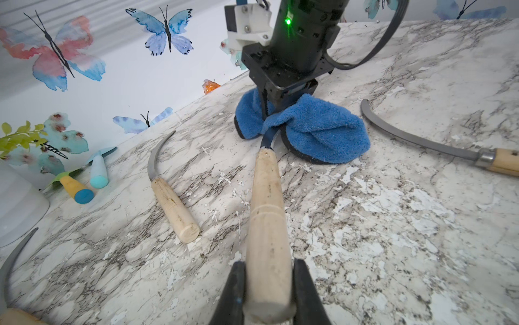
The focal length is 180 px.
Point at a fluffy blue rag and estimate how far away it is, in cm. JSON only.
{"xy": [316, 132], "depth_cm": 20.8}
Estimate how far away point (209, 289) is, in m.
0.174
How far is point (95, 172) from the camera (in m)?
0.339
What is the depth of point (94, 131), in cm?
44.6
